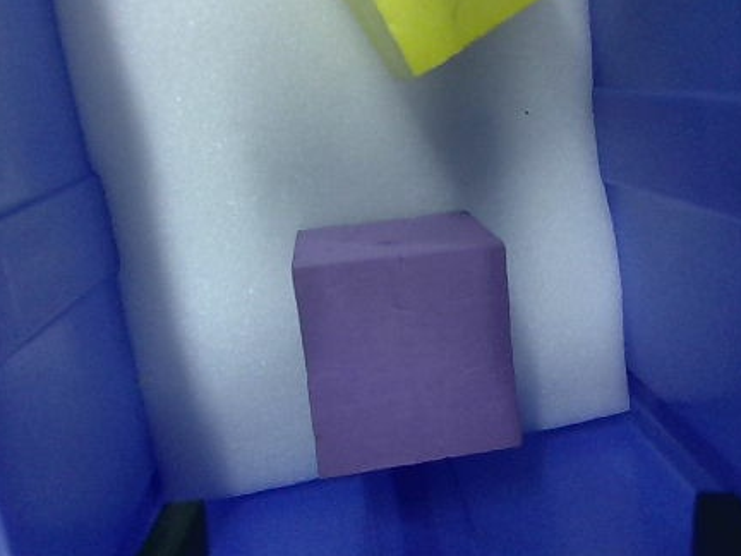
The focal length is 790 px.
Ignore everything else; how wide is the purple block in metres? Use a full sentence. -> The purple block is approximately 0.056 m in width.
